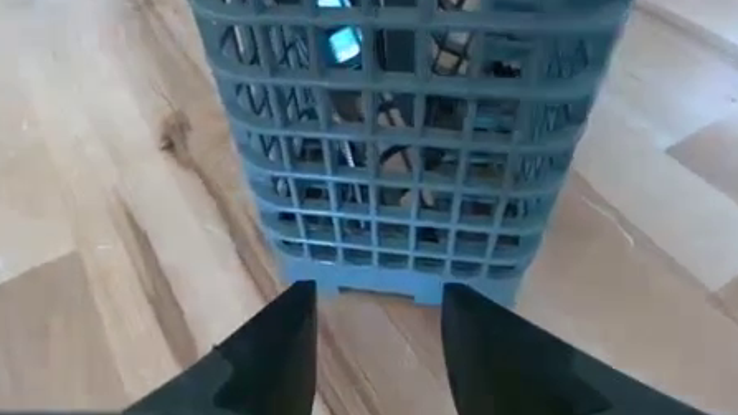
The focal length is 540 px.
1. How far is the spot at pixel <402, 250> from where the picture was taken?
146 mm
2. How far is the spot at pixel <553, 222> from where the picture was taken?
200 mm
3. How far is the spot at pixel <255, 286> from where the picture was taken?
183 mm
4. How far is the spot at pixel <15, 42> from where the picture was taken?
283 mm
